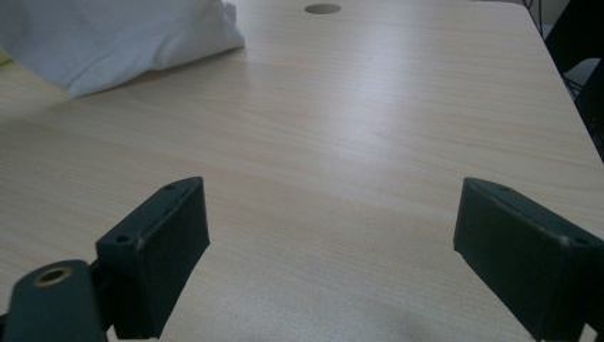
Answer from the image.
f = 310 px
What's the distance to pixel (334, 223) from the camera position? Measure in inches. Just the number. 6.1
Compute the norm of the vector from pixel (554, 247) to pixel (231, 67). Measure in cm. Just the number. 28.1
